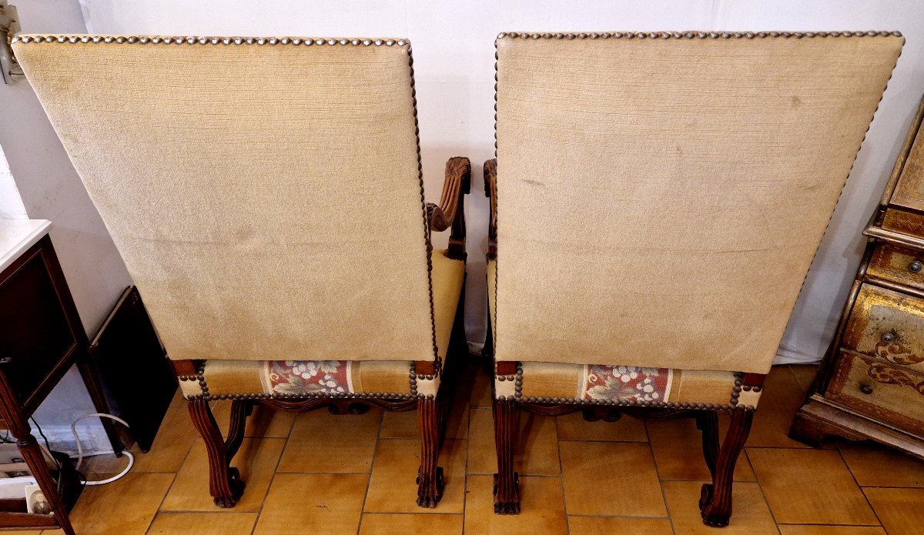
I wonder if the white power cord at <82, 448> is further away from the camera than the oak armchair at <662, 221>.

yep

If I drew a straight line from the white power cord at <82, 448> to the oak armchair at <662, 221>, how long would it be?

1.61m

What's the distance from my viewpoint to the spot at <302, 212>?

1.38m

Please give distance of the spot at <302, 212> from the beige upholstered chair back at <254, 188>.

0.10m

Estimate the camera's range to the beige upholstered chair back at <254, 188>.

1.35m

How far back from the lens is the spot at <563, 239>?

1.39m

